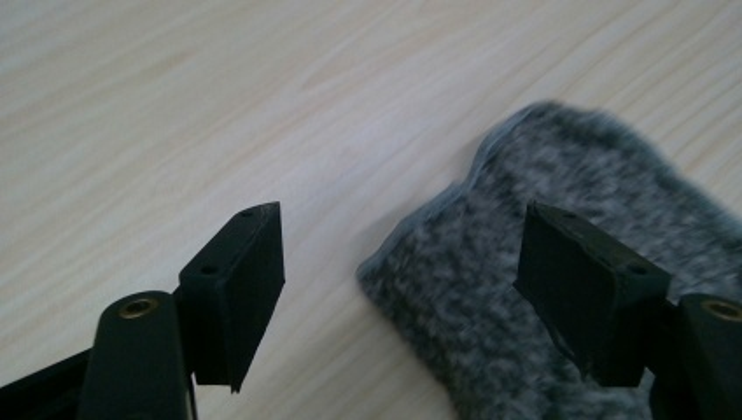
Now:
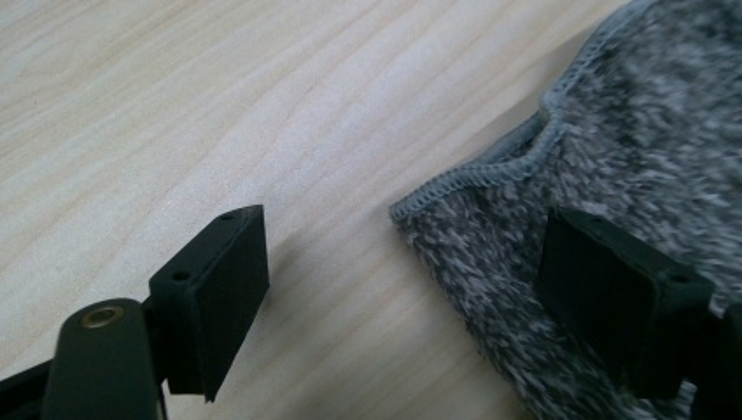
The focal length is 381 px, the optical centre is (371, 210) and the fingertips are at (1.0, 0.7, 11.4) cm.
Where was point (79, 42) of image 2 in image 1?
[192, 168]
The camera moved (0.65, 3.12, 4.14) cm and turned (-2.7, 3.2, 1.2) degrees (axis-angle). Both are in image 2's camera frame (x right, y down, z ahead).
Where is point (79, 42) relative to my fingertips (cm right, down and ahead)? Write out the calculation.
Same point in image 1: (192, 168)
Lens distortion: small
Without the rotation = (192, 168) rotated by (2.7, -3.2, -1.2) degrees = (163, 152)
Disparity in y = 152 - 42 = 110 px
Pixels from centre = 152 - 210 = -58 px
Depth = (focal length * move down - pixels from centre * move ahead) / disparity = (381 * 3.12 - (-58) * 4.14) / 110 = (1188.72 - (-240.12)) / 110 = 1428.84 / 110 = 13.0 cm
Right of the camera: about -10.1 cm
Down from the camera: about -5.8 cm
From the fingertips = (right, down, depth) - fingertips = (-10.1, -5.8, 13.0) - (1.0, 0.7, 11.4) = (-11.1, -6.5, 1.6) cm
Would the fingertips close on that exact spot? no
